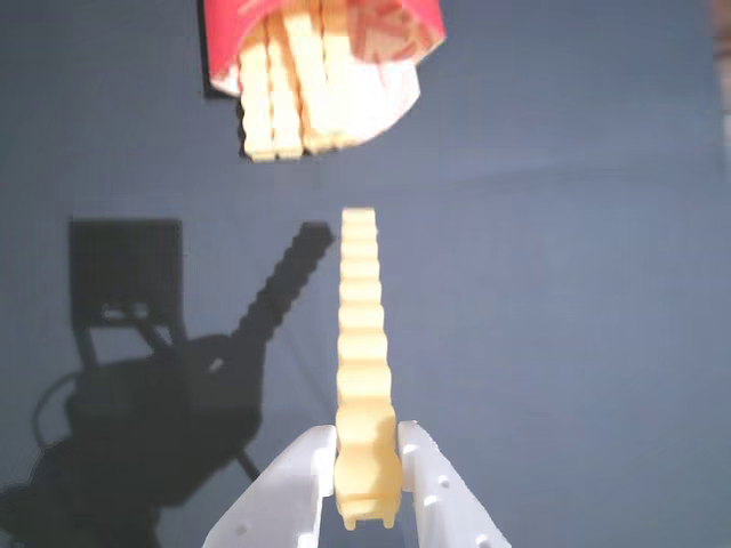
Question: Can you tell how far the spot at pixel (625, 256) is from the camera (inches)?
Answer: 9.2

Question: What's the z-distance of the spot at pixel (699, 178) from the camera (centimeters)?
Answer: 23.4

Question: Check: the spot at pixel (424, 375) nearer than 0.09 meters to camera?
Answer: no

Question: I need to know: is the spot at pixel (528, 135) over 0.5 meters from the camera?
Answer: no

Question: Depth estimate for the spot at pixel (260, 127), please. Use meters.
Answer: 0.228

